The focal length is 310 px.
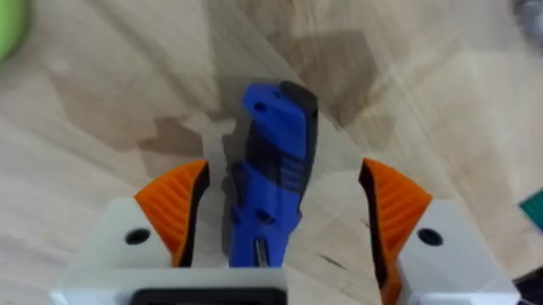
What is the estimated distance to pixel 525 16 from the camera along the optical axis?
0.191m

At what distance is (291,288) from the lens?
0.379 metres

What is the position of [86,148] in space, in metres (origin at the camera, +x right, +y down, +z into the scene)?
(-0.115, 0.000, 0.190)

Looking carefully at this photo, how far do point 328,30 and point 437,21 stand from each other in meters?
0.067

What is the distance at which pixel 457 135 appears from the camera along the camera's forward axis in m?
0.257

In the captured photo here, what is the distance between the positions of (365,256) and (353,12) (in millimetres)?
291

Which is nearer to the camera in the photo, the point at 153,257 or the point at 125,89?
the point at 153,257

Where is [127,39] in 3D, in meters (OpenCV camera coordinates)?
(-0.072, -0.053, 0.152)

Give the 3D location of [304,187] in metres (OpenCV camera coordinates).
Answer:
(0.020, 0.027, 0.213)

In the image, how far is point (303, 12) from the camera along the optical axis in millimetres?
161

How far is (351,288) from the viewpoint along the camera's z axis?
1.373 ft

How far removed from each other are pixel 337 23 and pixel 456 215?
0.112 m

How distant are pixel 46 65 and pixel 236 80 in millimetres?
94

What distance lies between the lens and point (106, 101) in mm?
172

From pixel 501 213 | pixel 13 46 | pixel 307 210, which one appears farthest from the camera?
pixel 501 213

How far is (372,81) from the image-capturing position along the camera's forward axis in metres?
0.201

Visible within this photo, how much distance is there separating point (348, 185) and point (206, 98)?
0.149m

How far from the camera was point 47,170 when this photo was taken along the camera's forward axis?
19.4cm

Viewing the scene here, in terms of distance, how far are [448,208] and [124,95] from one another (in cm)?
17.2

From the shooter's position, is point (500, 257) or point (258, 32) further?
point (500, 257)

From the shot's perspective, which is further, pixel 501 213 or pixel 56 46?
pixel 501 213

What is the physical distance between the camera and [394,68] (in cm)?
19.7

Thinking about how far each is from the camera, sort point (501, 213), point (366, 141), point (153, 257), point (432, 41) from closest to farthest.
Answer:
1. point (153, 257)
2. point (432, 41)
3. point (366, 141)
4. point (501, 213)
